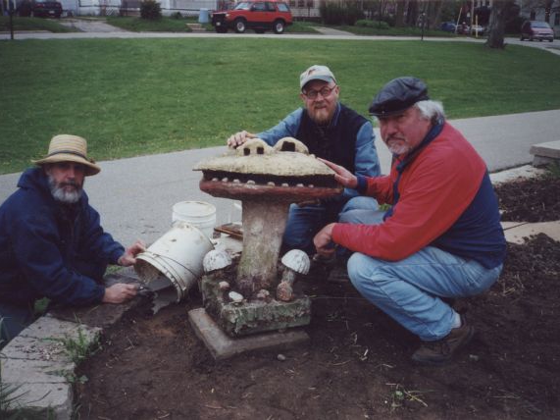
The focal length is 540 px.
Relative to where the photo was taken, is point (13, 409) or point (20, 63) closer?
point (13, 409)

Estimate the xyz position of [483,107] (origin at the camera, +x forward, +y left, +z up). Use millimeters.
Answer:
(12744, -4763, 2405)

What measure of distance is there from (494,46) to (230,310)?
25686 mm

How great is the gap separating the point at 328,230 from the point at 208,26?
25.8 metres

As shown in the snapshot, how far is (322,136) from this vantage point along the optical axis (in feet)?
13.0

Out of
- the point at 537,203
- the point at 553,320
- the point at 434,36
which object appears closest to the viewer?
the point at 553,320

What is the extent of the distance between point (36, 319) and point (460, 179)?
2491mm

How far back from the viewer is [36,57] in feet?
48.0

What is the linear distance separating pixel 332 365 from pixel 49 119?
863 centimetres

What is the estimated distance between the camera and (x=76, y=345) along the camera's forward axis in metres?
2.65

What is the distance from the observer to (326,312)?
3243 mm

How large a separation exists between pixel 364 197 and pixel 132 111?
25.9 ft

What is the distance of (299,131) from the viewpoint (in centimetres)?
405

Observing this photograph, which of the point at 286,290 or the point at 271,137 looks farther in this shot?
the point at 271,137

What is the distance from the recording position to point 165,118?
10.4m

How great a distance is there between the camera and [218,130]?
9.71 metres

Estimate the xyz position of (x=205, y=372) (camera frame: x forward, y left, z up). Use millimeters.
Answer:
(2627, 362, -789)

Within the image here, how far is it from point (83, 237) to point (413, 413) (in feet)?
7.25

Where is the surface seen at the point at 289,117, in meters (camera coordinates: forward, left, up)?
(4.09, -0.07, 0.70)

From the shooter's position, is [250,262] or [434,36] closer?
[250,262]

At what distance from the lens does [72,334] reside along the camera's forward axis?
280 cm

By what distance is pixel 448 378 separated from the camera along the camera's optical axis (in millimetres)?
2671

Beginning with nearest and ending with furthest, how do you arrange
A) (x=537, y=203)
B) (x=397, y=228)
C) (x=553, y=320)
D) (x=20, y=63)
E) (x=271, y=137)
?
(x=397, y=228)
(x=553, y=320)
(x=271, y=137)
(x=537, y=203)
(x=20, y=63)
